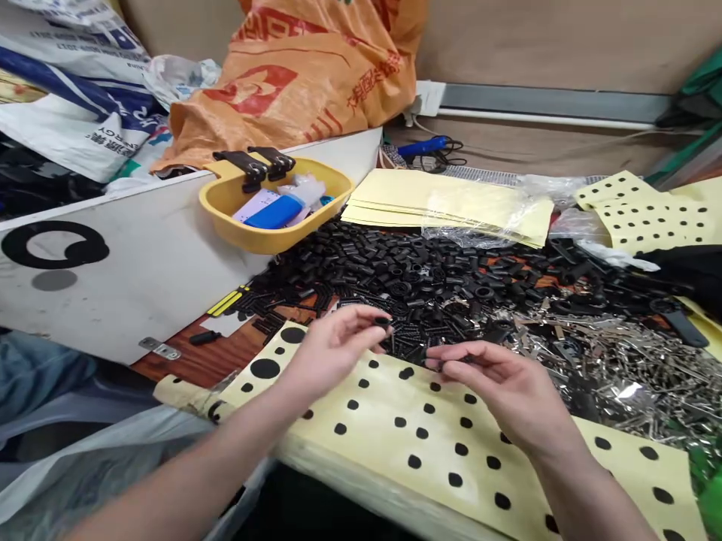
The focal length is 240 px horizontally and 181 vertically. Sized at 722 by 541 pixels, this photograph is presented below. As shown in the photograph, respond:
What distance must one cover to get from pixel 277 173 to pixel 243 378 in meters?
0.378

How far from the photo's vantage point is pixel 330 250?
0.515 m

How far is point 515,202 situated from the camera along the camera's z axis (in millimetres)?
509

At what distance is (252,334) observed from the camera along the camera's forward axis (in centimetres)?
36.8

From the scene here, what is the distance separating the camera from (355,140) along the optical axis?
0.565 meters

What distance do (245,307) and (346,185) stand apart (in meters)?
0.322

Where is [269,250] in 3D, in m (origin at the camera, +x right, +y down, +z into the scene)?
(-0.119, -0.034, 0.310)

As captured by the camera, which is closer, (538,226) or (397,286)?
(397,286)

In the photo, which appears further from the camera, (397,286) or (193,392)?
(397,286)

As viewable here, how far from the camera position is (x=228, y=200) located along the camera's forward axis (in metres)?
0.315

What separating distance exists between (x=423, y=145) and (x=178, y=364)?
86.7 cm

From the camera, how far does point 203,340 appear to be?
0.346 metres

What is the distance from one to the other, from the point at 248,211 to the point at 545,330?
0.491 m

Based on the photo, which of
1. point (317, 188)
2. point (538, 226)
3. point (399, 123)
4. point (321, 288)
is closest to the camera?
point (317, 188)

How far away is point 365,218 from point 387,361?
1.444ft

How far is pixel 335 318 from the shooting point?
23.0 centimetres

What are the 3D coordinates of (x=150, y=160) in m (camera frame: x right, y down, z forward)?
(-0.523, -0.363, 0.589)

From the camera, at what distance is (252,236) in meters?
0.271

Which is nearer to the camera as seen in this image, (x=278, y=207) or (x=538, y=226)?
(x=278, y=207)

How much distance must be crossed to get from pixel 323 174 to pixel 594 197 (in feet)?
2.237

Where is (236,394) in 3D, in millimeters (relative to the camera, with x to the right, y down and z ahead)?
(-151, 199, 291)

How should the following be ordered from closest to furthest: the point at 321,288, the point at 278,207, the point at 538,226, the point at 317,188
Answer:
the point at 278,207 < the point at 317,188 < the point at 321,288 < the point at 538,226

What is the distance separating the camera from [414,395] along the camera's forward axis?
0.981ft
